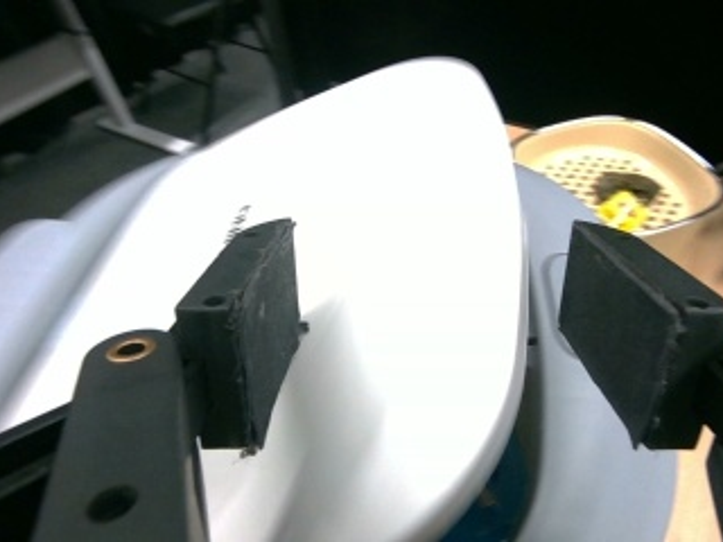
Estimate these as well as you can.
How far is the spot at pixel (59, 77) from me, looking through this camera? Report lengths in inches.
It's about 71.4 in away.
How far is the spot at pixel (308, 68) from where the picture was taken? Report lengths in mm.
Roughly 1501 mm from the viewpoint.
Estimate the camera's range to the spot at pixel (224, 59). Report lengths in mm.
About 2383 mm from the camera.
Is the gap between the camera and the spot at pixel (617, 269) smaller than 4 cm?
no
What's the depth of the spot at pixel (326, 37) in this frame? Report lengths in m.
It's 1.347 m away.
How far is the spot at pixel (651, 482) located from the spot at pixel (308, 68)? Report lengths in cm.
approx 155.8 cm
